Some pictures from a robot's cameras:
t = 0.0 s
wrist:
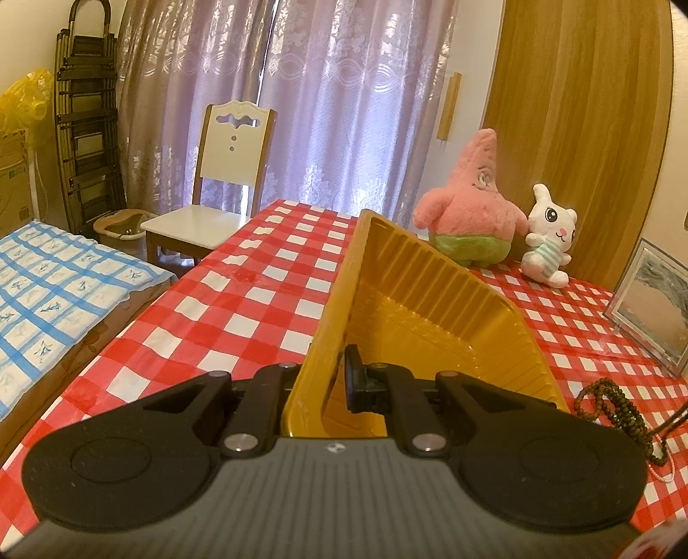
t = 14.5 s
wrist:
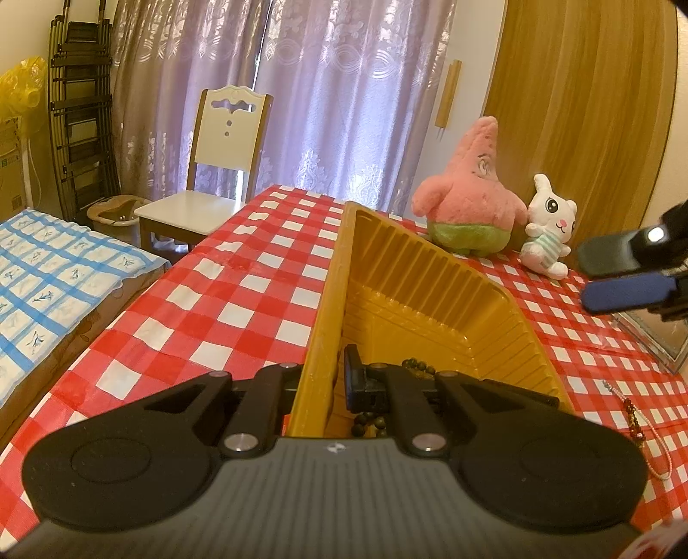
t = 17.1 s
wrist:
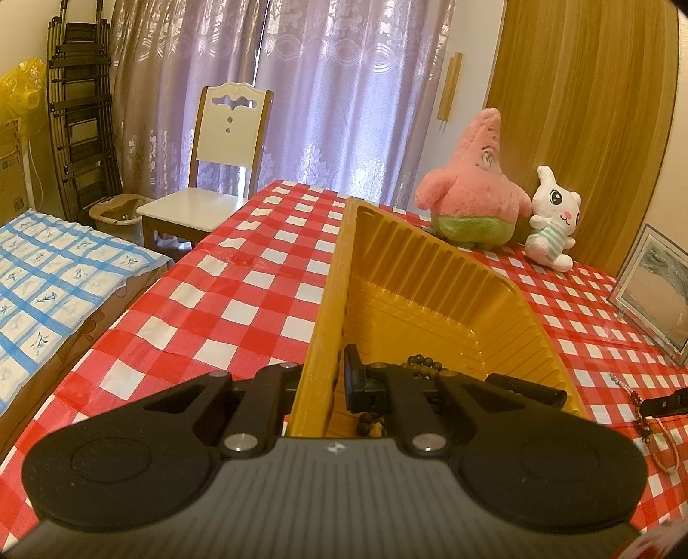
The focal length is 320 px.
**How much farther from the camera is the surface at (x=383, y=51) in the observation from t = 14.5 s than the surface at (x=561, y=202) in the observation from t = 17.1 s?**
0.672 m

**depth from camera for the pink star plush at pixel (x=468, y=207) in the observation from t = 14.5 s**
about 0.470 m

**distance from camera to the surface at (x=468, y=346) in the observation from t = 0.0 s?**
about 0.328 m

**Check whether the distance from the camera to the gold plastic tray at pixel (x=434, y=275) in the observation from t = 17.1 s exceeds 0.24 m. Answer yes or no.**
yes

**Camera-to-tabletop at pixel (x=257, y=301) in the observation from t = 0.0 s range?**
about 0.329 m

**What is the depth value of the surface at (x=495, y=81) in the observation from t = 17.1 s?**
about 0.464 m

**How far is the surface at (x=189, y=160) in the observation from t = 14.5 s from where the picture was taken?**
about 1.409 m

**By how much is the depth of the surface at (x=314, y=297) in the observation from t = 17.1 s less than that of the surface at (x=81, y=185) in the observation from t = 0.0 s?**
1.065 m

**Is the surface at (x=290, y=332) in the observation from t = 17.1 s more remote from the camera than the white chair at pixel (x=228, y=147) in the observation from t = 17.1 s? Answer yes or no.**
no

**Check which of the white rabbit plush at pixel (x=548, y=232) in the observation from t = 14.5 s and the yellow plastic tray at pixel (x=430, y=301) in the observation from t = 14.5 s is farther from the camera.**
the white rabbit plush

